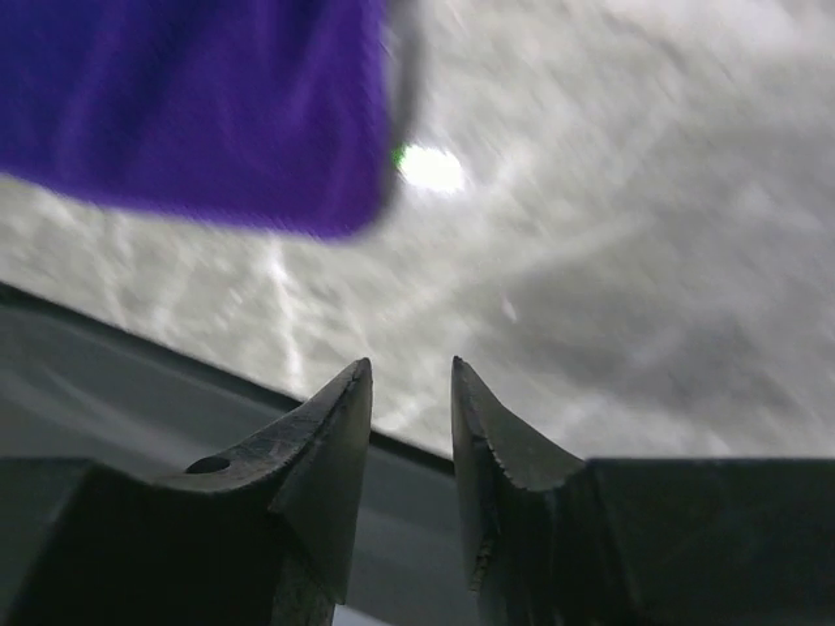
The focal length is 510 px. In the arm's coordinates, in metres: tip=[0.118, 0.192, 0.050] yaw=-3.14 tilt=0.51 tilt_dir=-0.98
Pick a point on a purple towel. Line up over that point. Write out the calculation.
Purple towel: at (230, 111)
Where the gripper would land: (447, 312)
Error right in the picture ≈ -0.077 m
Error up in the picture ≈ 0.067 m
Picture right, in the arm's axes = (cos(yaw), sin(yaw)) = (cos(-3.14), sin(-3.14)) = (-1.000, -0.002)
Picture up, in the arm's axes = (-sin(yaw), cos(yaw)) = (0.002, -1.000)
Move = error right × picture right + error up × picture up = -0.077 × (-1.000, -0.002) + 0.067 × (0.002, -1.000) = (0.077, -0.067) m
Goal = tip + move = (0.118, 0.192) + (0.077, -0.067) = (0.195, 0.125) m
Distance to move = √(0.077² + (-0.067)²) = 0.102 m
Lined up before moving (within 0.02 m)? 0.102 ≥ 0.02, so no
